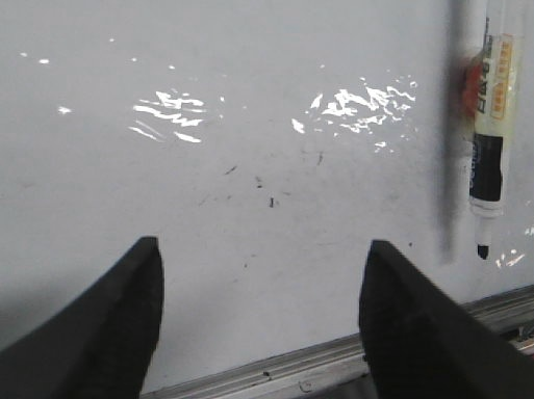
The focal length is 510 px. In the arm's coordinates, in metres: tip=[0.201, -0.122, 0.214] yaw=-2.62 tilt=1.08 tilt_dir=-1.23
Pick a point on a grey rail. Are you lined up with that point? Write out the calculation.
Grey rail: pixel (328, 364)
Going straight down, the gripper lands at: (172, 379)
Offset right in the image ≈ 0.067 m
Offset up in the image ≈ 0.014 m
Image right, in the arm's axes = (cos(yaw), sin(yaw)) = (cos(-2.62), sin(-2.62)) = (-0.867, -0.498)
Image up, in the arm's axes = (-sin(yaw), cos(yaw)) = (0.498, -0.867)
Move = offset right × image right + offset up × image up = 0.067 × (-0.867, -0.498) + 0.014 × (0.498, -0.867) = (-0.051, -0.046) m
Target = tip + move = (0.201, -0.122) + (-0.051, -0.046) = (0.150, -0.168) m
Length of the move = √((-0.051)² + (-0.046)²) = 0.069 m
Lined up (within 0.02 m)? 0.069 ≥ 0.02, so no
